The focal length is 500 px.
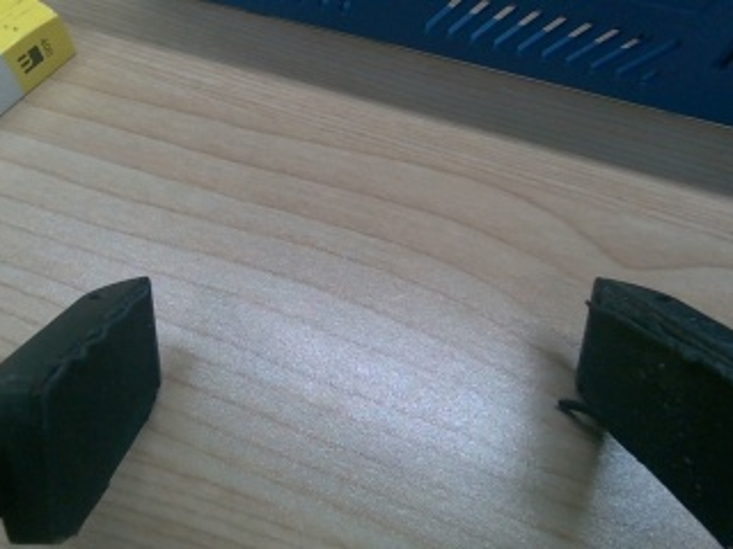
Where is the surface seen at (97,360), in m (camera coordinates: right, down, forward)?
(-0.035, 0.011, 0.062)

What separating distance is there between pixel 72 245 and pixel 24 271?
0.011 meters

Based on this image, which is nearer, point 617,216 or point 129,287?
point 129,287

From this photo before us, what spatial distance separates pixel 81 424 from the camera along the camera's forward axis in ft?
0.193

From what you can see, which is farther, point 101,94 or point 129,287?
point 101,94

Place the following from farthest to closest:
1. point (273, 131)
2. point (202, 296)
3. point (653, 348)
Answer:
point (273, 131), point (202, 296), point (653, 348)

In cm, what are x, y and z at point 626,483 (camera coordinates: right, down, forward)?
(4.7, 3.8, 9.5)

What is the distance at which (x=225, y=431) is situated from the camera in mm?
93

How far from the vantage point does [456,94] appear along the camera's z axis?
140 millimetres

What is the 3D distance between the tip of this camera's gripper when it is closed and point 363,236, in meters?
0.016

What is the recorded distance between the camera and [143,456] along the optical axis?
0.295 feet

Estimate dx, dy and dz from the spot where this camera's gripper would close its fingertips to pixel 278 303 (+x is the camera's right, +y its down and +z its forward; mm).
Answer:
(-18, 0, -6)

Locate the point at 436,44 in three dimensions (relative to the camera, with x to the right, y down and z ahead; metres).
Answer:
(0.020, -0.066, 0.144)

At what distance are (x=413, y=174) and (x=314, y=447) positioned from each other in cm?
6.9

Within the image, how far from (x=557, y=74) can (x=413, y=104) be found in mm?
41

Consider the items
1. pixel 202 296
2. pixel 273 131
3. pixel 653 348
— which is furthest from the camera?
pixel 273 131

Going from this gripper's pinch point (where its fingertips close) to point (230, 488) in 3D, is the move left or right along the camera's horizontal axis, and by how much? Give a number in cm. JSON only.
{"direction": "left", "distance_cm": 2.4}

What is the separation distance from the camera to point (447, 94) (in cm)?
14.0

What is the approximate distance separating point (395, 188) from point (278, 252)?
33 mm

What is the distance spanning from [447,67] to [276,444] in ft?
0.370

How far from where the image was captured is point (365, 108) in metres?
0.135

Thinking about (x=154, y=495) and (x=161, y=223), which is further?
(x=161, y=223)

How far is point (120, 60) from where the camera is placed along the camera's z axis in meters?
0.139

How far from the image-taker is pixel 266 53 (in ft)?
0.471

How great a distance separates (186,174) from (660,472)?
112mm

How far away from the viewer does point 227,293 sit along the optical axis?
0.350 ft

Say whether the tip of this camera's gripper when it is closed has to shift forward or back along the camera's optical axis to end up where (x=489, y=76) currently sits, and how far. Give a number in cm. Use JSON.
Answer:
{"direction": "forward", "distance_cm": 3.1}
